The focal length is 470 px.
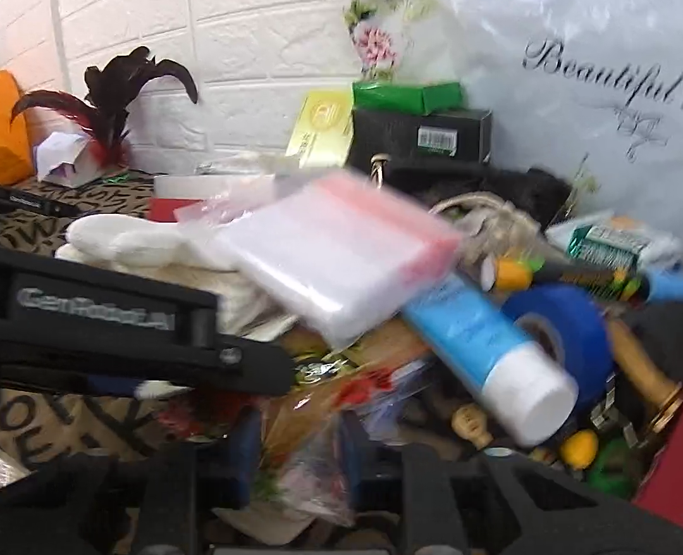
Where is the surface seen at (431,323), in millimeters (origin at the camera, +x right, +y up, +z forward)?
(39, -19, 203)

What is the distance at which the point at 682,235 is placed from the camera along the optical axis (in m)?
0.28

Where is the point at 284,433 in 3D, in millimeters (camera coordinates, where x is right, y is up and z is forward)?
(-20, -55, 158)

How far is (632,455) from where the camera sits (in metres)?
0.16

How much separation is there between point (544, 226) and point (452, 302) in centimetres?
13.8

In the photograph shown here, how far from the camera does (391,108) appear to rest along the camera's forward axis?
33.7cm

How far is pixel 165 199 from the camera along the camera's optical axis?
0.34 m

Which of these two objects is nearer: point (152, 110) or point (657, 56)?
point (657, 56)

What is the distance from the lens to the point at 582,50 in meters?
0.27

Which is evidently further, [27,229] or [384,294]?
[27,229]

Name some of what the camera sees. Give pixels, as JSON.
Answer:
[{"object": "crinkled plastic packet", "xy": [307, 452]}]

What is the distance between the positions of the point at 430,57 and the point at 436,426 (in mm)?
291

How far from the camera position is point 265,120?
48.2 cm

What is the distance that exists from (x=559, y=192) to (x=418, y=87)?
125mm

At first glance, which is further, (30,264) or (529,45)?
(529,45)

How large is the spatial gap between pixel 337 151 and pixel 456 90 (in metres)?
0.11

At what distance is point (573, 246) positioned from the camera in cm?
28.0

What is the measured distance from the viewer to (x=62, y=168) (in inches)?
22.17
